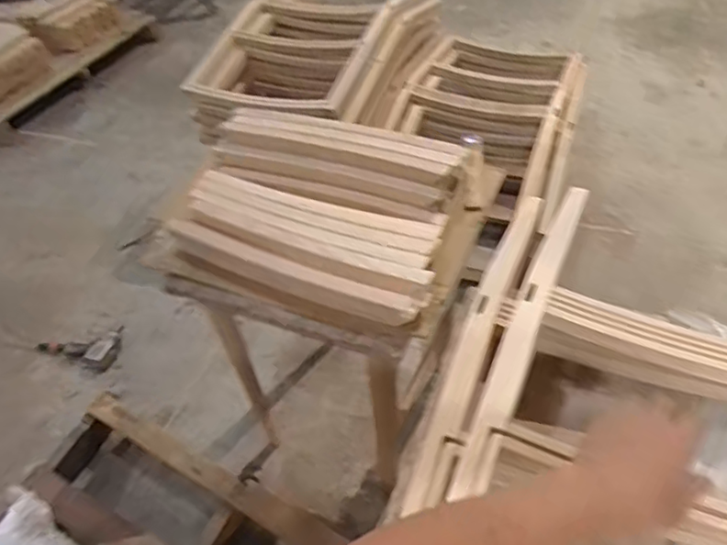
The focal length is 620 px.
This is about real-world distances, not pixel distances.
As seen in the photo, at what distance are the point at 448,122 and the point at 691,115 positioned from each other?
1.02m

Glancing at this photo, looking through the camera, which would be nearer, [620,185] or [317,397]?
[317,397]

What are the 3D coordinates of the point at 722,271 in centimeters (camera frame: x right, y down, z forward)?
(103.7, -0.4, 178.7)

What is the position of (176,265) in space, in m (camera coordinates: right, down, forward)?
(-0.341, -0.013, 1.132)

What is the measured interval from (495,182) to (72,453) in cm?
124.2

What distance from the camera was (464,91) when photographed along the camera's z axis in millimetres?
1975

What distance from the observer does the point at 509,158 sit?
184.4 centimetres

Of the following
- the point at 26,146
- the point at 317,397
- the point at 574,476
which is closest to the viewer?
the point at 574,476

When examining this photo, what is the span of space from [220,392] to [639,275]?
3.998 ft

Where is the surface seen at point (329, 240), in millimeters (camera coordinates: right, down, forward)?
(-64, -60, 1175)

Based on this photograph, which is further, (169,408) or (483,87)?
(483,87)

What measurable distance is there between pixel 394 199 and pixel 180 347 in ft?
3.16

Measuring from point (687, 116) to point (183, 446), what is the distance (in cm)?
209.0

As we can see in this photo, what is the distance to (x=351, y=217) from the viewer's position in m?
1.18

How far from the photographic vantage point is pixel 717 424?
30.23 inches

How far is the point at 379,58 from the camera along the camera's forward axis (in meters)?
1.78

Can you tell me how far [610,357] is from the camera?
820 millimetres

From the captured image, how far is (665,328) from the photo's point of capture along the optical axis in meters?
0.81

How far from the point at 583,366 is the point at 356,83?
113.8cm

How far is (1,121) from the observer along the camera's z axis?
244.0 cm

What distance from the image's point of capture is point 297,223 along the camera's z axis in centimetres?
116.8

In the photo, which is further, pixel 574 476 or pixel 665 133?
pixel 665 133

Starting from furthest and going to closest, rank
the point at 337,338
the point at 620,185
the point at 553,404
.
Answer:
the point at 620,185
the point at 337,338
the point at 553,404
